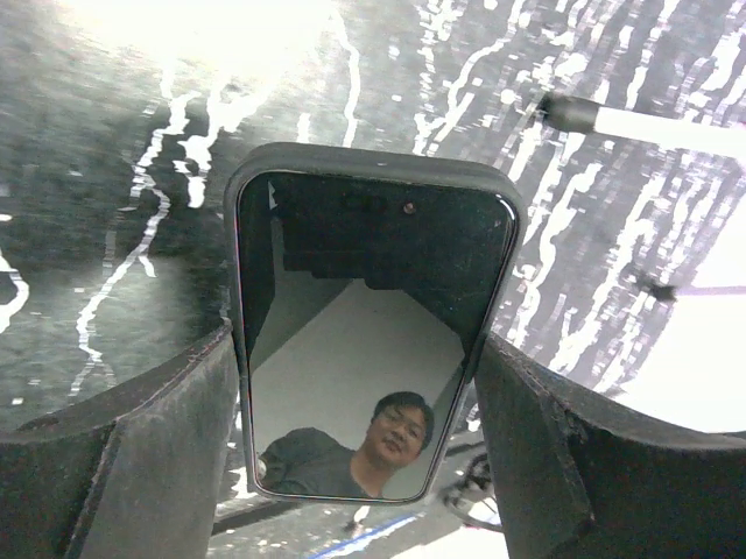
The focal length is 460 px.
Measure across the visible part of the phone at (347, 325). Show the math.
Actual size ~ 7.5 cm
Edge pixels: (231, 316), (487, 336)
Size in the image = sqrt((487 - 231)**2 + (336 - 316)**2) = 257 px
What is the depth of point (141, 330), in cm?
18.4
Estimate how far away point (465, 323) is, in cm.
13.4
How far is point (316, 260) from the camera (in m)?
0.121
